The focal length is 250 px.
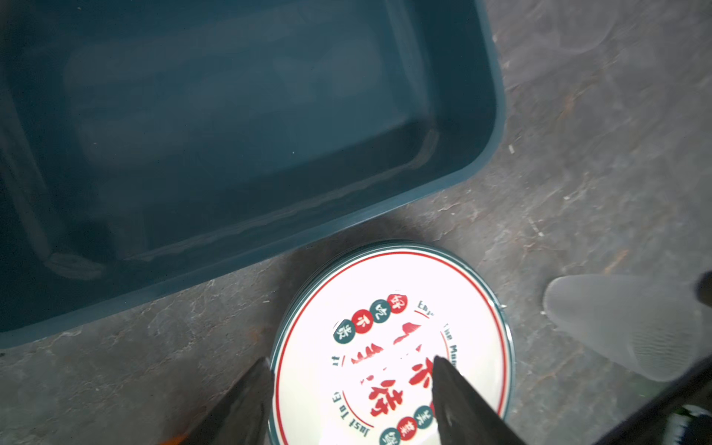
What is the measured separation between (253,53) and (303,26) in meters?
0.048

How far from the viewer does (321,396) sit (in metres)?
0.203

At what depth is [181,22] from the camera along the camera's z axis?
0.194 metres

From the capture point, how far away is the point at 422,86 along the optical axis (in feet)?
0.756

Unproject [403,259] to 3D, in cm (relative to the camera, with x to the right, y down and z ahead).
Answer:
(4.1, 2.5, 20.2)

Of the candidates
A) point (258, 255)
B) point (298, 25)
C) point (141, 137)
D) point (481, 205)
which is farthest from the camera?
point (481, 205)

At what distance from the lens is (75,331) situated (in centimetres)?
18.9

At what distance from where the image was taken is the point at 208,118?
19.9cm

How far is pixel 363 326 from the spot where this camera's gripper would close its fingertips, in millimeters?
118

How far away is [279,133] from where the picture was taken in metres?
0.210

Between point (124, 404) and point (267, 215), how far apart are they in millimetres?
176

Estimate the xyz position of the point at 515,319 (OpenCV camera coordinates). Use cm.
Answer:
(16.9, 9.0, 25.8)

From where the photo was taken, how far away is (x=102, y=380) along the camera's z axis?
0.192 metres

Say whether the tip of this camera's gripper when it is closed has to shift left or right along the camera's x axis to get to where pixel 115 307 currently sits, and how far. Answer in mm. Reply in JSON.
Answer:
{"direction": "left", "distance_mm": 125}

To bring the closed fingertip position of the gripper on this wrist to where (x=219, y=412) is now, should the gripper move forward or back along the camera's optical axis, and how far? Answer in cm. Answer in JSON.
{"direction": "back", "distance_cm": 2.8}

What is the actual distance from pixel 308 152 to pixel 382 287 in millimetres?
125

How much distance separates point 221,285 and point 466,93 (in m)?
0.245

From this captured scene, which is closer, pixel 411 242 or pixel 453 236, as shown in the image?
pixel 411 242

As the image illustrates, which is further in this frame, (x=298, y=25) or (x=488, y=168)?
(x=488, y=168)

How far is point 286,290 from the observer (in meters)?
0.219

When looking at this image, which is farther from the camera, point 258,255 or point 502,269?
point 502,269

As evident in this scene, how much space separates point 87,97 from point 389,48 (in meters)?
0.241

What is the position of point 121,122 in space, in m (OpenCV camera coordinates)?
(-0.175, -0.073, 0.187)

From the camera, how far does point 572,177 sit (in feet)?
0.881

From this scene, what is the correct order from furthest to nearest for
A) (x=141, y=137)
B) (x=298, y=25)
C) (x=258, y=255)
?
(x=298, y=25)
(x=141, y=137)
(x=258, y=255)

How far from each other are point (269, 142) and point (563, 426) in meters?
0.406

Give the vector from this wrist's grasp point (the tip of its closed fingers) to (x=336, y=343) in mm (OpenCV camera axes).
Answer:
(-13, 39, 109)
